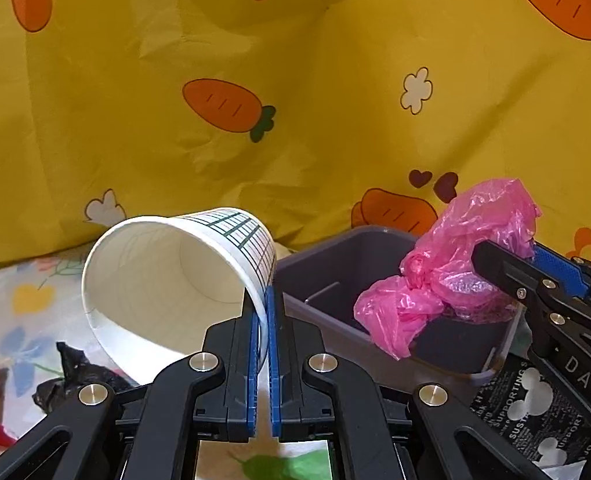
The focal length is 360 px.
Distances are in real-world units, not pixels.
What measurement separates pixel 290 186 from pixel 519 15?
1.596 ft

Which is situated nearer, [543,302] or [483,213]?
[543,302]

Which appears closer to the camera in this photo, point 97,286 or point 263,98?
point 97,286

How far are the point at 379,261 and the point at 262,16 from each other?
409mm

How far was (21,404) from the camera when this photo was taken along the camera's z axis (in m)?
0.228

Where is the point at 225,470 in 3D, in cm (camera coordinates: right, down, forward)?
(-4.8, 17.5, 22.2)

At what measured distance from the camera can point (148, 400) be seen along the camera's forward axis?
0.065 meters

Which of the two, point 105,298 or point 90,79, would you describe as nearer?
point 105,298

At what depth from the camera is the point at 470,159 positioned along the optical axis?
464mm

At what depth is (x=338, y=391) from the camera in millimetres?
73

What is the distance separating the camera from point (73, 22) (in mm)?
303

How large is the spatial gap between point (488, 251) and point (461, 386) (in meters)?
0.111

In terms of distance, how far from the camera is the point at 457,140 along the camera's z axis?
1.489 feet

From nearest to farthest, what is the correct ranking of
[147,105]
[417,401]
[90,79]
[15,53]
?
[417,401] < [15,53] < [90,79] < [147,105]

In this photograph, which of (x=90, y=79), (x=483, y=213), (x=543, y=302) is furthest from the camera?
(x=90, y=79)

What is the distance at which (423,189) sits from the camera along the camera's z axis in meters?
0.522

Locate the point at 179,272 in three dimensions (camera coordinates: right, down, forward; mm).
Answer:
(-54, 16, 159)

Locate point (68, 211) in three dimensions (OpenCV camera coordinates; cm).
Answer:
(-27.4, -3.0, 36.3)

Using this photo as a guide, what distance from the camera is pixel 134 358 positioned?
129mm

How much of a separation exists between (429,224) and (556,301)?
464 millimetres

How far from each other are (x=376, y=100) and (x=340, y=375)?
52.2 centimetres

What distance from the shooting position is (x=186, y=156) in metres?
0.519
